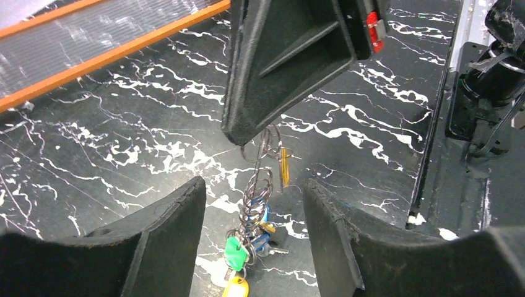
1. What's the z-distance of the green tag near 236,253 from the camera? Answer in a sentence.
Its depth is about 0.237 m.
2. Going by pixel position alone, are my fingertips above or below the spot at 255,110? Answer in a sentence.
The fingertips appear below the spot at 255,110 in the image.
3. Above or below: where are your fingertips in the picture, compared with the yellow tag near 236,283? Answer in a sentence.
The fingertips appear above the yellow tag near 236,283 in the picture.
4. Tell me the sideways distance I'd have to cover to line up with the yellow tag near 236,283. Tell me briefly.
Just about 0.018 m left.
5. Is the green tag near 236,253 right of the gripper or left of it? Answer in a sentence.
It's left for the green tag near 236,253.
